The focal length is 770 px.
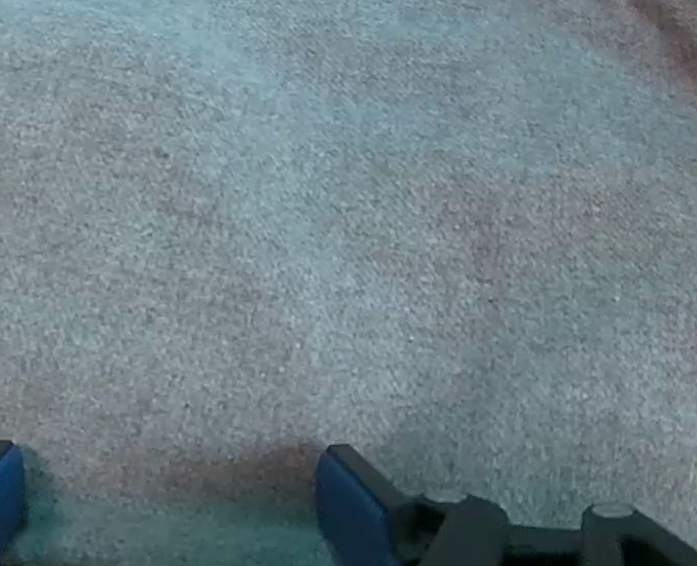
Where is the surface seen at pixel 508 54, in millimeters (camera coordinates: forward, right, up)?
(234, 54, 72)

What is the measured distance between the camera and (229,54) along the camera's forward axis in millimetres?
207

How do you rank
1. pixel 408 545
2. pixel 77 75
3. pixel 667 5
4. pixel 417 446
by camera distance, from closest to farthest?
pixel 408 545 → pixel 417 446 → pixel 77 75 → pixel 667 5

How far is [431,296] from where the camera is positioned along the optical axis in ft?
0.579

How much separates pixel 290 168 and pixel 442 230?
0.041 meters

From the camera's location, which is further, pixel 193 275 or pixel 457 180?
pixel 457 180

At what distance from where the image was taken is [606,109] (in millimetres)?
227

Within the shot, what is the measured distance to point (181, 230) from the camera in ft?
0.563

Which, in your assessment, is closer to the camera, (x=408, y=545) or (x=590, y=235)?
(x=408, y=545)

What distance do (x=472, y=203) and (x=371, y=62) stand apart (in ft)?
0.194

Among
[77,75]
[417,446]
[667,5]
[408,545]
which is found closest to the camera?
[408,545]

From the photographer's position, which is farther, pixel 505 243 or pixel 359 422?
pixel 505 243

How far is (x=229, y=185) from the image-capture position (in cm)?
18.0

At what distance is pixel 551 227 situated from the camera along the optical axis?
195 millimetres

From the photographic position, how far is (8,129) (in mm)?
173

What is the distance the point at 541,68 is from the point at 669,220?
0.065 metres

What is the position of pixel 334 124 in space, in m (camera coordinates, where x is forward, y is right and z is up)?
(0.207, -0.003, 0.043)

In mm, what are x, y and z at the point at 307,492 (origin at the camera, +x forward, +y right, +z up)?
(145, -7, -41)

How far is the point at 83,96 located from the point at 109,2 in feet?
0.140

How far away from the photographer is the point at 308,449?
0.490ft

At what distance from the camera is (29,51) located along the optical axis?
183 millimetres

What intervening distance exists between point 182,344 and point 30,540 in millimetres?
52

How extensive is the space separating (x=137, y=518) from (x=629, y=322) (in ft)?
0.405
